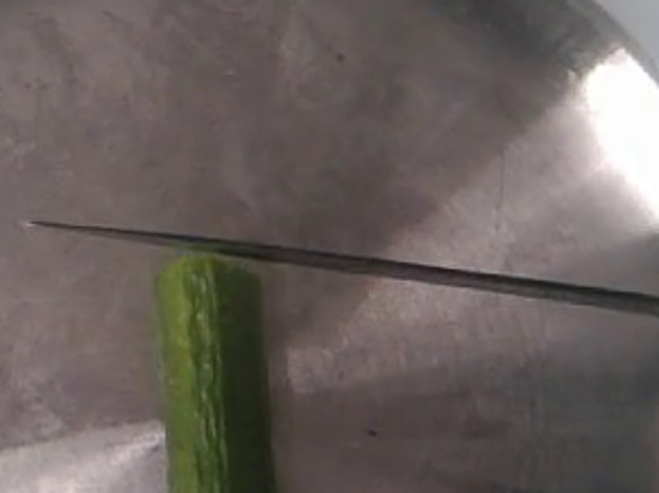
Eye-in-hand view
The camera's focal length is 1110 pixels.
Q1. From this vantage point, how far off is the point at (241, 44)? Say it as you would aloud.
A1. Twenty-eight centimetres

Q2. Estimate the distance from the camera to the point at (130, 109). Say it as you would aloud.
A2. Twenty-seven centimetres

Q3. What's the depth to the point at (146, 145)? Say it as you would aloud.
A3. Twenty-seven centimetres

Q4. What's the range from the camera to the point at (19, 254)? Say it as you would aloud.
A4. Twenty-six centimetres

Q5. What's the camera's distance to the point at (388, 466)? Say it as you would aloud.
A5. Twenty-six centimetres

